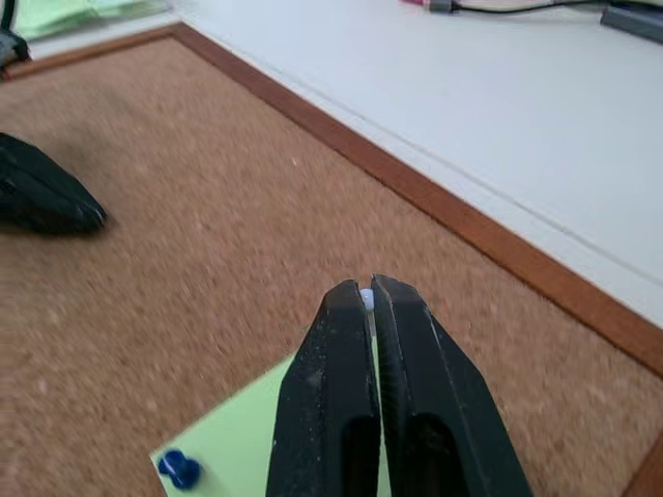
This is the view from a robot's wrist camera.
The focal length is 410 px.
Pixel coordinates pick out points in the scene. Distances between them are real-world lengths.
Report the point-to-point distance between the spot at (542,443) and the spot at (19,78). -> 34.8cm
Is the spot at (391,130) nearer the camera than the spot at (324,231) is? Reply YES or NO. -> NO
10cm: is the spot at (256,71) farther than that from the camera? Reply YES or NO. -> YES
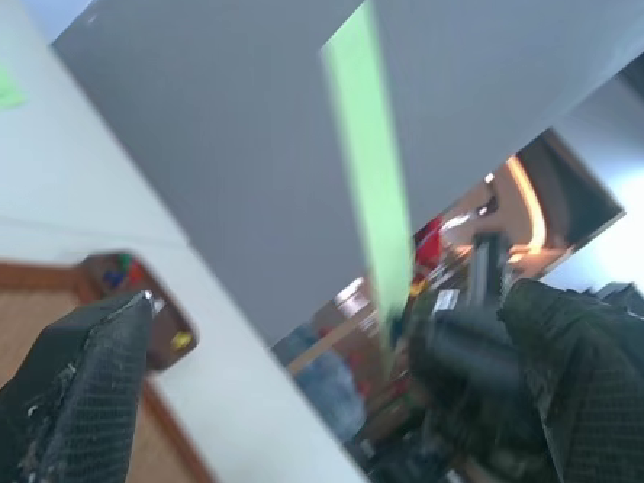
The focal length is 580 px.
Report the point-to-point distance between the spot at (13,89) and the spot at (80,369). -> 51.0cm
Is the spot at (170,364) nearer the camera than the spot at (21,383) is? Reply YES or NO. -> NO
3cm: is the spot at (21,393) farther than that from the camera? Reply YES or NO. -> YES
